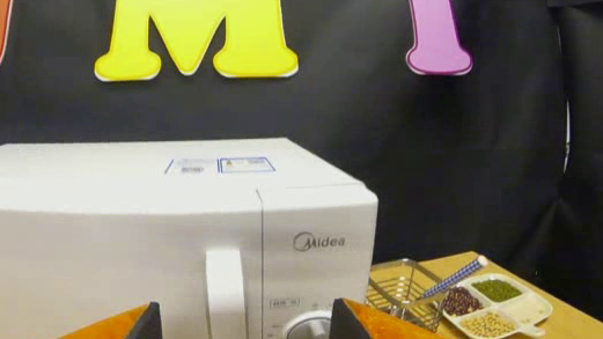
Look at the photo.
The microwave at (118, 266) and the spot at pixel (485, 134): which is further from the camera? The more distant is the spot at pixel (485, 134).
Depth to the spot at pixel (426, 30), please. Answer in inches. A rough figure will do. 25 in, roughly.
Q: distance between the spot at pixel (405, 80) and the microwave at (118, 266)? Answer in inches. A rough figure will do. Just about 23 in.
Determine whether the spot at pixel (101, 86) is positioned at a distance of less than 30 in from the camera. Yes.
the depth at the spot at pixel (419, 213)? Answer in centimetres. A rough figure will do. It's 69 cm away.
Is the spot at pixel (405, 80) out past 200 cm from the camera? No.
